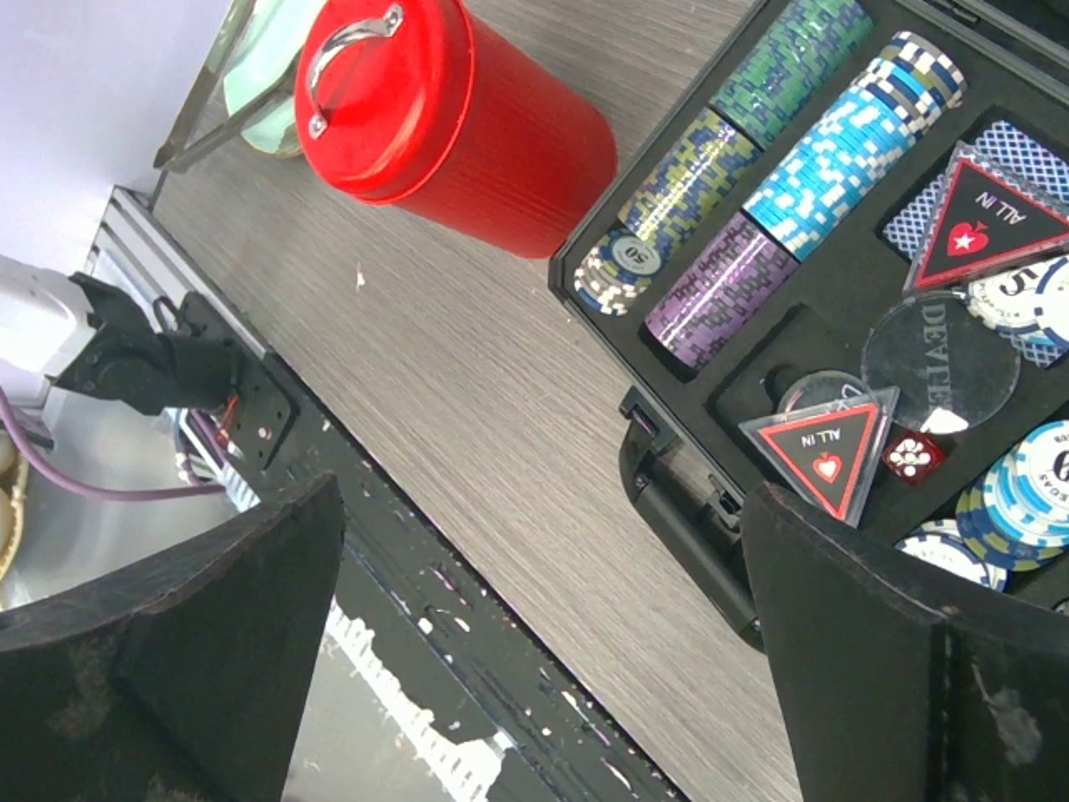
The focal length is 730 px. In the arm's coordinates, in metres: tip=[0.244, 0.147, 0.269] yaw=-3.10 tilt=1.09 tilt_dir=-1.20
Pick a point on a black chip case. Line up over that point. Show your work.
Black chip case: pixel (815, 335)
Where the gripper would land: (816, 497)
Offset right in the image ≈ 0.013 m
Offset up in the image ≈ 0.075 m
Image right, in the arm's axes = (cos(yaw), sin(yaw)) = (cos(-3.10), sin(-3.10)) = (-0.999, -0.042)
Image up, in the arm's axes = (-sin(yaw), cos(yaw)) = (0.042, -0.999)
Move = offset right · image right + offset up · image up = 0.013 · (-0.999, -0.042) + 0.075 · (0.042, -0.999) = (-0.010, -0.075) m
Target = tip + move = (0.244, 0.147) + (-0.010, -0.075) = (0.234, 0.072) m
Distance to move = √((-0.010)² + (-0.075)²) = 0.076 m
Lined up before moving (within 0.02 m)? 0.076 ≥ 0.02, so no
